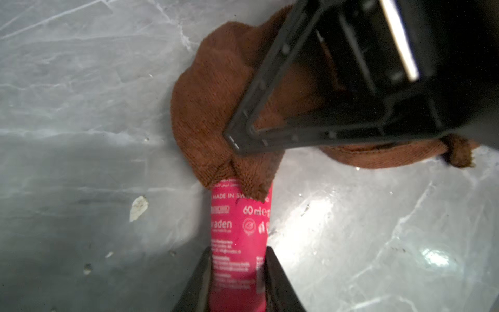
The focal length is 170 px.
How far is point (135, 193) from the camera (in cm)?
10.1
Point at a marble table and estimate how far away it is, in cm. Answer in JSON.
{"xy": [81, 108], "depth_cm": 10.7}
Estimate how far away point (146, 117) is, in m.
0.111
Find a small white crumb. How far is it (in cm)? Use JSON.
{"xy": [138, 208], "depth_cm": 10.0}
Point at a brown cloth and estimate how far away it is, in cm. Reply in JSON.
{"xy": [215, 108], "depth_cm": 9.3}
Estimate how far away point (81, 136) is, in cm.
10.3
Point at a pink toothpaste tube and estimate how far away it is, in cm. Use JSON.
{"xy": [239, 229], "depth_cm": 8.7}
